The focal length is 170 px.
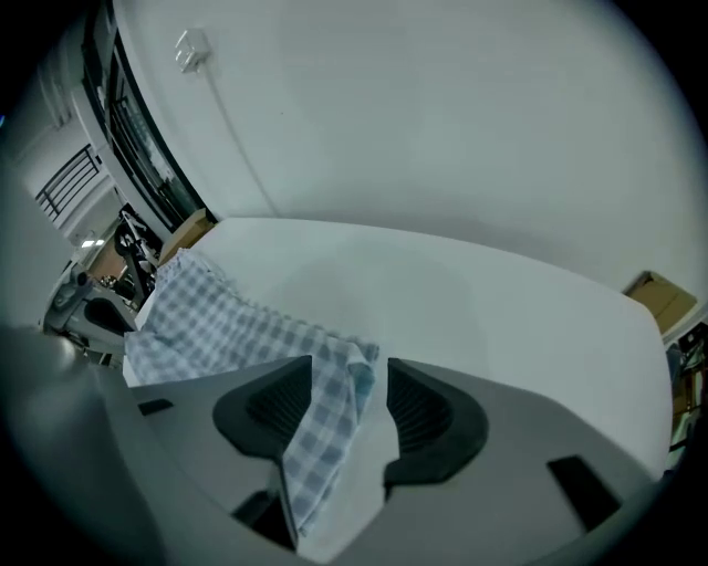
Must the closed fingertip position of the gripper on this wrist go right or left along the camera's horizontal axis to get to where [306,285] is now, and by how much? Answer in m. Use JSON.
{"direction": "left", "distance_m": 0.048}

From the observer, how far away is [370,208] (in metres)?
0.331

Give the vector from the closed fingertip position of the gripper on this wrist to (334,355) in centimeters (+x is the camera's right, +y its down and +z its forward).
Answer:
(-0.8, 1.4, 3.2)

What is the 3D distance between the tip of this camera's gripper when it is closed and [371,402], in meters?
0.045

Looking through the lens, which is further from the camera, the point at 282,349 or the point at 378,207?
the point at 378,207

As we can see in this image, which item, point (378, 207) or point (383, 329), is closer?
point (383, 329)

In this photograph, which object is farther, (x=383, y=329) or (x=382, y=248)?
(x=382, y=248)

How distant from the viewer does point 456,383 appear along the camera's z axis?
2.25 inches

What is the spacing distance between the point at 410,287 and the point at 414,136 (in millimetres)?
229

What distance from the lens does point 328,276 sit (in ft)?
0.670

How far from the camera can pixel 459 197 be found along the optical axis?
9.46 inches

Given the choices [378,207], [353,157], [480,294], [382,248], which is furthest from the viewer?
[378,207]

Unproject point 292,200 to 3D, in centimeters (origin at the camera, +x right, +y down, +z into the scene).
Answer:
(-15.0, -20.0, 39.1)

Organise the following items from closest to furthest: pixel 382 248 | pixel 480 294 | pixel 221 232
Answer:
pixel 480 294 → pixel 382 248 → pixel 221 232

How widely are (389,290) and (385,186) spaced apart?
21.5cm

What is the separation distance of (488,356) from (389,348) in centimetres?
8.2

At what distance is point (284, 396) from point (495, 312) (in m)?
0.176

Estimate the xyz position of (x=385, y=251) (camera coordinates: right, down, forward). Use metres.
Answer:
(0.044, -0.035, 0.210)

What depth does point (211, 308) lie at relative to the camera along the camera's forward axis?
0.207 metres

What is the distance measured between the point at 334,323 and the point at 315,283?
63mm

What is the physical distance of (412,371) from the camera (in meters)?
0.073

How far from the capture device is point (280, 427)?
0.060 meters

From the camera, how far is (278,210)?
17.30 inches

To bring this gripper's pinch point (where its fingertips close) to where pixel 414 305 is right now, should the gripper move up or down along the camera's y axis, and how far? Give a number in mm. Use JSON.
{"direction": "up", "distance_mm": 27}

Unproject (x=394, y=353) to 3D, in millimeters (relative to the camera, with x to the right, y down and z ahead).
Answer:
(36, 62, 129)

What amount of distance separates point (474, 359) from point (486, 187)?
263 millimetres

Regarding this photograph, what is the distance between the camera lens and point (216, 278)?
10.14 inches
